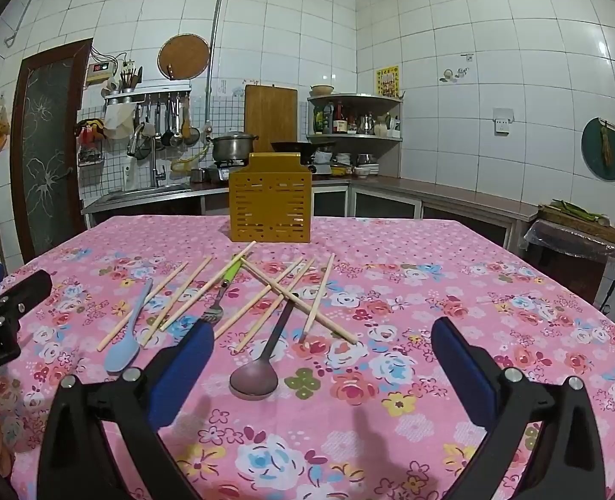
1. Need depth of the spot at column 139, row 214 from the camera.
Its depth is about 1094 millimeters.
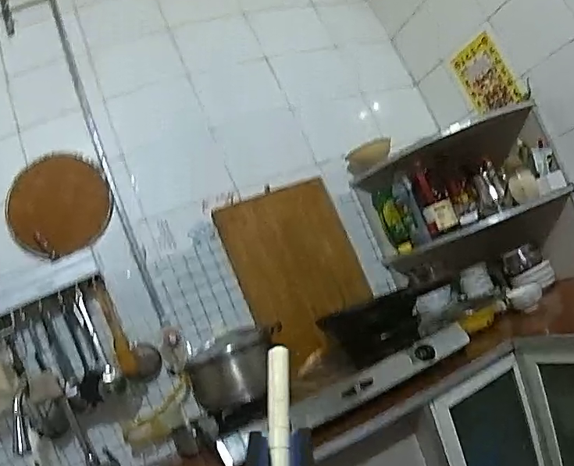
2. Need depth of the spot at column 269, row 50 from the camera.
Its depth is about 1881 millimeters.
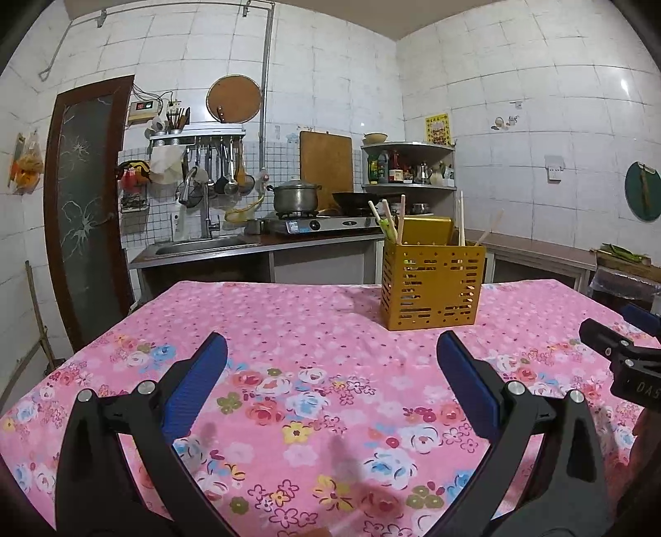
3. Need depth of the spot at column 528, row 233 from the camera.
Its depth is about 1326 millimeters.
